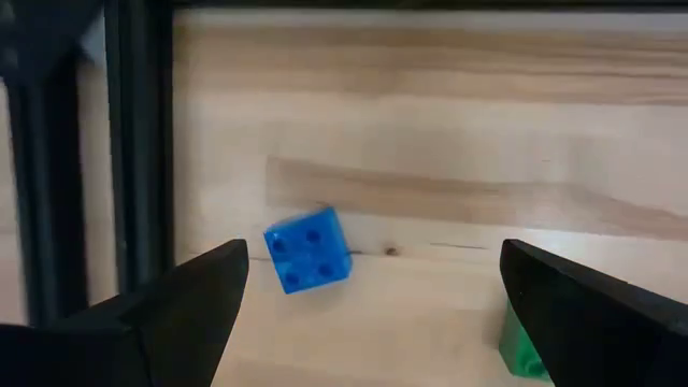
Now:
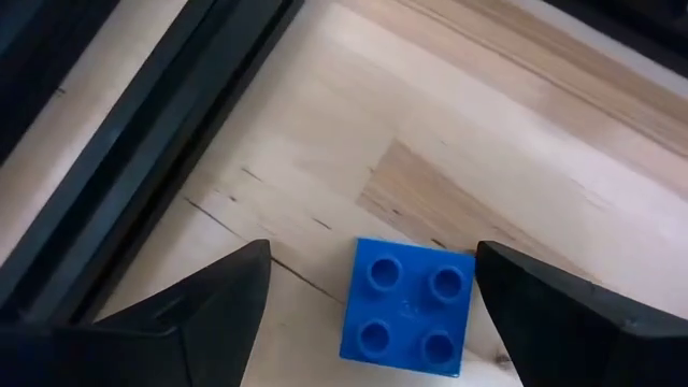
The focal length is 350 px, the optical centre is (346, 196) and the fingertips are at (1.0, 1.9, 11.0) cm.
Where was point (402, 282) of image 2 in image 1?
[291, 246]
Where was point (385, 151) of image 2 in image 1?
[265, 166]
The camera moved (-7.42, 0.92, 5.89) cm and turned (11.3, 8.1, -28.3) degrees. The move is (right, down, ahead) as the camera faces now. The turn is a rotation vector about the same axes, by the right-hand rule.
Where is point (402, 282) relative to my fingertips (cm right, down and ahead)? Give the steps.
In image 1: (291, 246)
Lens distortion: small
Without the rotation = (291, 246) rotated by (-11.3, -8.1, 28.3) degrees = (201, 272)
Disparity in x = 201 - 402 = -201 px
Pixels from centre = 201 - 346 = -145 px
Depth = (focal length * move right - pixels from centre * move ahead) / disparity = (350 * (-7.42) - (-145) * 5.89) / (-201) = (-2597 - (-854.05)) / (-201) = -1742.95 / (-201) = 8.7 cm
Right of the camera = (x - centre x) * depth / focal length = (402 - 346) * 8.7 / 350 = 1.4 cm
Down from the camera = (y - centre y) * depth / focal length = (282 - 196) * 8.7 / 350 = 2.1 cm
Offset = (right, down, depth) - fingertips = (1.4, 2.1, 8.7) - (1.0, 1.9, 11.0) = (0.4, 0.2, -2.3) cm
Between the fingers? yes
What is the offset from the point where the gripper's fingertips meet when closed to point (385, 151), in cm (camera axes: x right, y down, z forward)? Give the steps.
In image 1: (265, 166)
Lens distortion: small
Without the rotation = (265, 166) rotated by (-11.3, -8.1, 28.3) degrees = (222, 184)
Disparity in x = 222 - 385 = -163 px
Pixels from centre = 222 - 346 = -124 px
Depth = (focal length * move right - pixels from centre * move ahead) / disparity = (350 * (-7.42) - (-124) * 5.89) / (-163) = (-2597 - (-730.36)) / (-163) = -1866.64 / (-163) = 11.5 cm
Right of the camera = (x - centre x) * depth / focal length = (385 - 346) * 11.5 / 350 = 1.3 cm
Down from the camera = (y - centre y) * depth / focal length = (151 - 196) * 11.5 / 350 = -1.5 cm
Offset = (right, down, depth) - fingertips = (1.3, -1.5, 11.5) - (1.0, 1.9, 11.0) = (0.3, -3.4, 0.5) cm
Between the fingers? no
